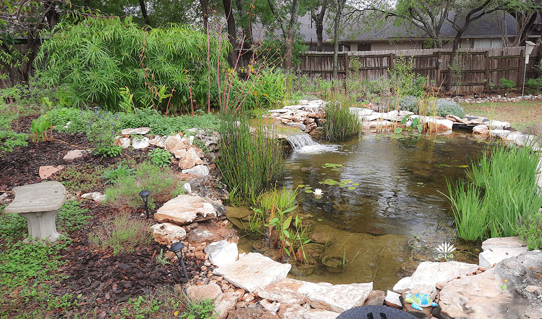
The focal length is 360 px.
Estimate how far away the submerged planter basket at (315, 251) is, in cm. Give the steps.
Opposite edges: (303, 248), (324, 248)
True size ≈ 17.9 cm
Size in the image = 324 - 303 = 21 px
Distance = focal length * true size / size in the image = 360 * 17.9 / 21 = 306.9 cm
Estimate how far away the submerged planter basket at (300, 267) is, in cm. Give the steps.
Opposite edges: (287, 261), (317, 263)
True size ≈ 22.8 cm
Size in the image = sqrt((317 - 287)^2 + (263 - 261)^2) = 30 px
Distance = focal length * true size / size in the image = 360 * 22.8 / 30 = 273.6 cm
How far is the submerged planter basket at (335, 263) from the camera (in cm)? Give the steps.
Opposite edges: (321, 263), (346, 263)
True size ≈ 19.1 cm
Size in the image = 346 - 321 = 25 px
Distance = focal length * true size / size in the image = 360 * 19.1 / 25 = 275.0 cm
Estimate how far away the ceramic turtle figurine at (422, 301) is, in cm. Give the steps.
Opposite edges: (403, 297), (437, 305)
True size ≈ 20.3 cm
Size in the image = sqrt((437 - 403)^2 + (305 - 297)^2) = 35 px
Distance = focal length * true size / size in the image = 360 * 20.3 / 35 = 208.8 cm
